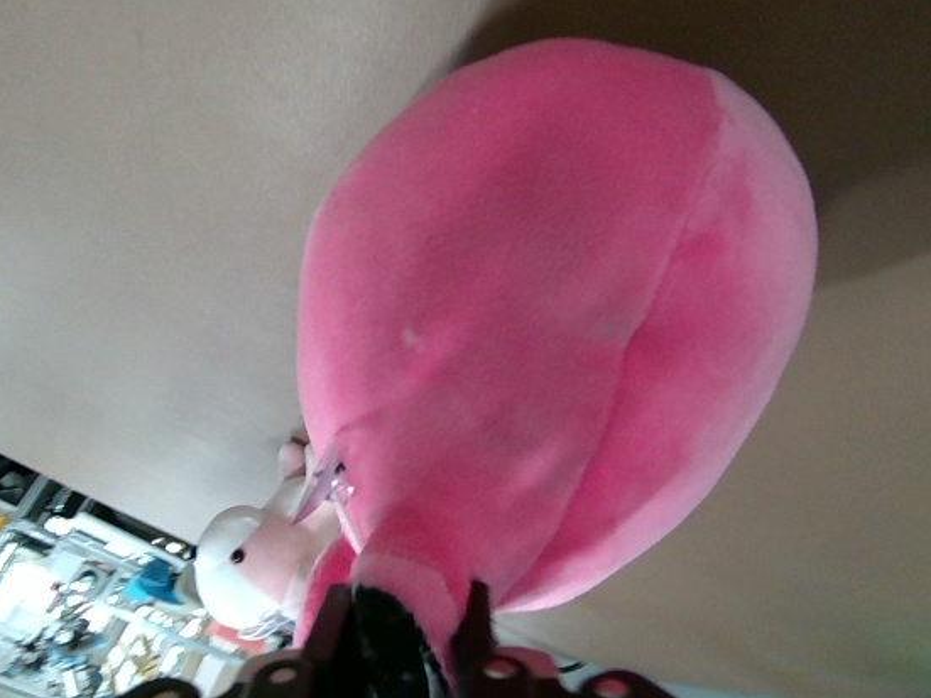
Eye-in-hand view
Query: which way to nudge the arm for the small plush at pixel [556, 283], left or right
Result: Right.
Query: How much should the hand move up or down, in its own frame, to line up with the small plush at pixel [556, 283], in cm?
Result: 8.2 centimeters up.
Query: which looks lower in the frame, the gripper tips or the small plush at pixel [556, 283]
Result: The gripper tips.
